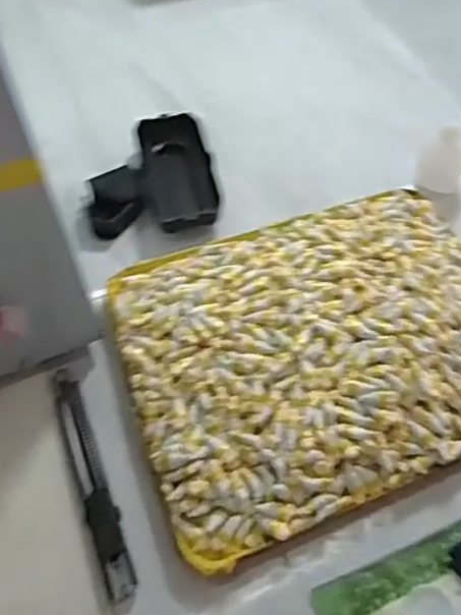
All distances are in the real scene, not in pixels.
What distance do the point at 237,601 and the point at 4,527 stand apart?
0.131 m

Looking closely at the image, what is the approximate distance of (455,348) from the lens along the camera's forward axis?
0.382 m

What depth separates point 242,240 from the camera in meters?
0.456

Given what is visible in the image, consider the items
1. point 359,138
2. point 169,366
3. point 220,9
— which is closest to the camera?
point 169,366

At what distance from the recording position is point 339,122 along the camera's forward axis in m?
0.546

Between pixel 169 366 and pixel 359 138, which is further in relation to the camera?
pixel 359 138

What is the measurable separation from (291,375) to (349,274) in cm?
7.8

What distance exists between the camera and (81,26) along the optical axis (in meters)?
0.606

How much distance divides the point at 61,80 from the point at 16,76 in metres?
0.035

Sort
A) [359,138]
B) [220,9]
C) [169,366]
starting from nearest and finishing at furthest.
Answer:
[169,366] < [359,138] < [220,9]

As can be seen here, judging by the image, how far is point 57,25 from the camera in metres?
0.601

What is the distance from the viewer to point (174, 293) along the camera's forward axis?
0.429 m

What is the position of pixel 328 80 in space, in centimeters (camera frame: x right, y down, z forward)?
(9.2, -21.5, 56.9)

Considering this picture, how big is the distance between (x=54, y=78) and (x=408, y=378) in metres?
0.402

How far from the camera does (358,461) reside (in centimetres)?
36.7

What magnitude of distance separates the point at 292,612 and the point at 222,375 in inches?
4.99

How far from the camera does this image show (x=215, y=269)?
1.426ft

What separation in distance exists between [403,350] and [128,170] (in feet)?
0.820

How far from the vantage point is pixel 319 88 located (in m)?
0.565

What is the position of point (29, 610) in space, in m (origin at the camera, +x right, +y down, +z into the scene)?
(-0.095, 0.144, 0.358)

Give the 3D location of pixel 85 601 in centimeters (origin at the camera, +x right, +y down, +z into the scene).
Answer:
(-6.8, 14.3, 36.0)
